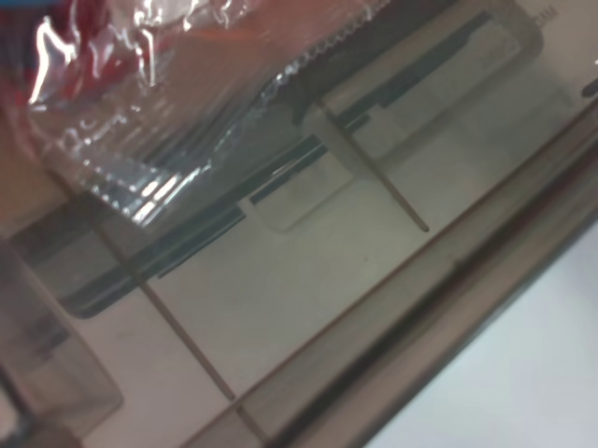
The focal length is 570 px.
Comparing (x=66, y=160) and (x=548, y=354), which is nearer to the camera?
(x=66, y=160)

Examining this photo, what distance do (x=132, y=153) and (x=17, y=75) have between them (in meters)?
0.020

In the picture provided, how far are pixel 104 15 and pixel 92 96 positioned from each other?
0.045ft

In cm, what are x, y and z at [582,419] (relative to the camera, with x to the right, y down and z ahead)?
(7.1, 4.8, 14.5)

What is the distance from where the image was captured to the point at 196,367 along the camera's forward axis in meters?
0.127

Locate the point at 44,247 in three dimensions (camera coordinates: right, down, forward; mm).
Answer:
(-56, 4, 128)

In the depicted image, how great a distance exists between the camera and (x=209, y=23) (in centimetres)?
9.6

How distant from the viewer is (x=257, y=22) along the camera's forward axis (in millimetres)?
98

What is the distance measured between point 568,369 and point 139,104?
122 millimetres

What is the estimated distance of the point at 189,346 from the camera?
0.127 metres

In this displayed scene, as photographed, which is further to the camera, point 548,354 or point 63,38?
point 548,354

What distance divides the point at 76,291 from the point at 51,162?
0.164ft

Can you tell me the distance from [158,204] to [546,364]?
0.357 ft

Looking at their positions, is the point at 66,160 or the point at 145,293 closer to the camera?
the point at 66,160

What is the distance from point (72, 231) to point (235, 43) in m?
0.061

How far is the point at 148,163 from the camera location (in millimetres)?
87

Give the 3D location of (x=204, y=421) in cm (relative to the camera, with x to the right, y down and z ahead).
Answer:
(-2.0, 4.1, 12.4)

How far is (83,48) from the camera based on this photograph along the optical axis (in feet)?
0.290

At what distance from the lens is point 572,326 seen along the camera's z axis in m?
0.149

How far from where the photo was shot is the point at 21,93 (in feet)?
0.280

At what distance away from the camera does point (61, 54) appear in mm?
87
